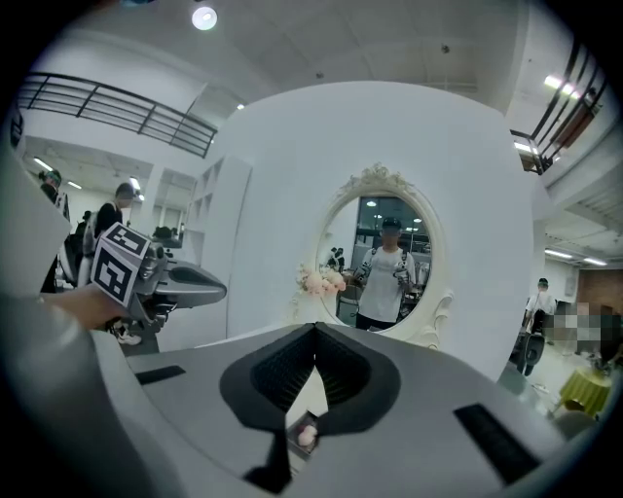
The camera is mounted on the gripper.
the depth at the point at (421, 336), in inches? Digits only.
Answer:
15.1
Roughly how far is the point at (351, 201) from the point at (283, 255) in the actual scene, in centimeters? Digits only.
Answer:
44.1
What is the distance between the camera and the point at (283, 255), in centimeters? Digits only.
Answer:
78.3
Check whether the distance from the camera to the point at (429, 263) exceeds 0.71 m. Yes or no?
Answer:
No.
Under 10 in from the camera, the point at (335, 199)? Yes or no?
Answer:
No.
